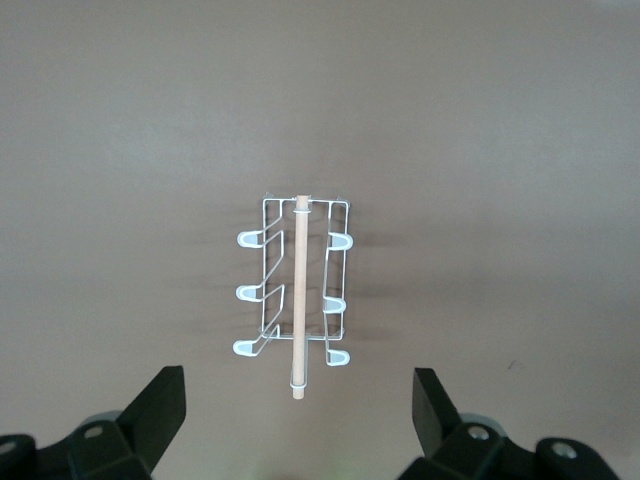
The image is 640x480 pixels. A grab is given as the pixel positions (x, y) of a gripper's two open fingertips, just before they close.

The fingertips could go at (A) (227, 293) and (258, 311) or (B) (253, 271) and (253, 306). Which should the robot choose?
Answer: B

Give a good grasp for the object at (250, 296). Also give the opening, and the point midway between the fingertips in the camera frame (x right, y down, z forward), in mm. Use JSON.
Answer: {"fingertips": [[229, 285], [271, 291]], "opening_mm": 63, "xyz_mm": [-109, 66, 582]}

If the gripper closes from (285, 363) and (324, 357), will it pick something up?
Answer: No

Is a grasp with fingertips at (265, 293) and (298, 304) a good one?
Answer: No

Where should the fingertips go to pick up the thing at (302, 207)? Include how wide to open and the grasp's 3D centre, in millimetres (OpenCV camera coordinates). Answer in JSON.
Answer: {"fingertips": [[287, 294], [313, 295]], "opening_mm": 34, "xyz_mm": [-28, 64, 489]}

